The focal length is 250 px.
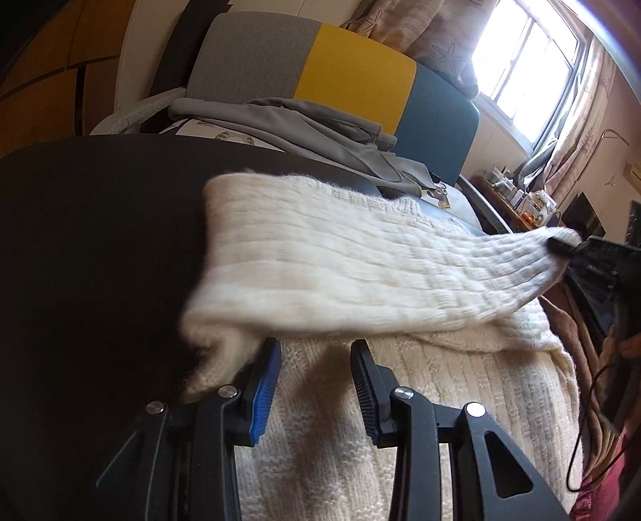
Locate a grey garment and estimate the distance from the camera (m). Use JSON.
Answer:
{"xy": [313, 124], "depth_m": 0.597}

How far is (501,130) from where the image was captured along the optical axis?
0.950m

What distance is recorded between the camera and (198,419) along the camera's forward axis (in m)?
0.060

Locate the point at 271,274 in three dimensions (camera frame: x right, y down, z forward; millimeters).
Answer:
(-22, -2, 121)

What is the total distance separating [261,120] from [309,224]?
1.802 feet

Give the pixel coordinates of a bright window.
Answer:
[521, 60]

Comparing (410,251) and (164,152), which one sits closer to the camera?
(410,251)

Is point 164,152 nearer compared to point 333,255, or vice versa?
point 333,255

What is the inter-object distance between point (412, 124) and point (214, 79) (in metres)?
0.722

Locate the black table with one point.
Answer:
(80, 261)

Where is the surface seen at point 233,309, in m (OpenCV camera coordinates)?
(-0.036, 0.014, 0.104)

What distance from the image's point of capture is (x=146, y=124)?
0.443 metres

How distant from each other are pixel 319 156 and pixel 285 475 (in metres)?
0.623

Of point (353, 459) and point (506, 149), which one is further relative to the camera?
point (506, 149)

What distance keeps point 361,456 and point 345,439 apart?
13mm

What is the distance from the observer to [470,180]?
1.187m

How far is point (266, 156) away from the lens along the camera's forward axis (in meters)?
0.298

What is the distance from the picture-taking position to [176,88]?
21.82 inches

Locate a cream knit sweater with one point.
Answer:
(441,401)

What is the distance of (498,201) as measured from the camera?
1030 mm

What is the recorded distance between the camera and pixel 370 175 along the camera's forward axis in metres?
0.593
